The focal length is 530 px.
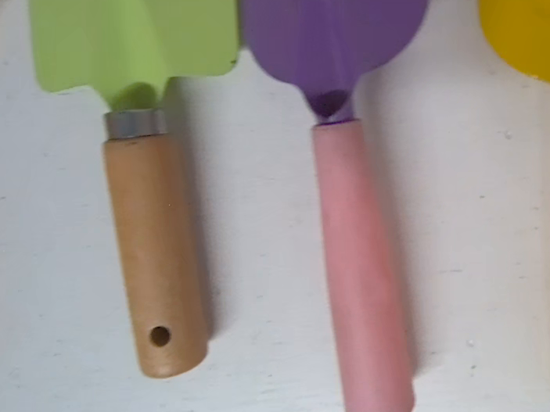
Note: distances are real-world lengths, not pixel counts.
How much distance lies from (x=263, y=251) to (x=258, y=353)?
0.124ft

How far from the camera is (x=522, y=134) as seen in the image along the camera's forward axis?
0.582ft

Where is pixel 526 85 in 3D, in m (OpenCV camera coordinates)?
(0.090, -0.041, 0.175)

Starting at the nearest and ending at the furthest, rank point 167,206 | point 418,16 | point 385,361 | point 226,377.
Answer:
point 418,16 → point 385,361 → point 167,206 → point 226,377

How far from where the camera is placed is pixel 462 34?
180 millimetres

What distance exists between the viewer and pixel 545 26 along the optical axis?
14.5 centimetres

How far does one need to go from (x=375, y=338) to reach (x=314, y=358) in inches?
1.59

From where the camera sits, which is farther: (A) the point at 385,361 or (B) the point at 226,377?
(B) the point at 226,377

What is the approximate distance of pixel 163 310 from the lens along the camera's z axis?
0.21 metres

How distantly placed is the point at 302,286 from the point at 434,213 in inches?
2.25

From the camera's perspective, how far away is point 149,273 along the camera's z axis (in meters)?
0.20

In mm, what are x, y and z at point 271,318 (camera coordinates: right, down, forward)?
(1, 40, 218)

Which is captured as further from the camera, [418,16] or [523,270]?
[523,270]

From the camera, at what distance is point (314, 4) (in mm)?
171

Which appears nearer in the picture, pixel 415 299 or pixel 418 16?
pixel 418 16

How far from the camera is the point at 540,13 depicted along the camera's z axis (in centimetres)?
14.5

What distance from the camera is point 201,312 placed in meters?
0.21

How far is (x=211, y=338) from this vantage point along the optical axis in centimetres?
22.6

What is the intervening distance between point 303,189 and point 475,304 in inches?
3.04

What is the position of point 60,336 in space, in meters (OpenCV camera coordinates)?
(-0.076, 0.046, 0.245)

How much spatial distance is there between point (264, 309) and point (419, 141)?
0.279ft

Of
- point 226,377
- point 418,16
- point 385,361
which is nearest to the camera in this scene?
point 418,16

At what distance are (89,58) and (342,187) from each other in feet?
0.32
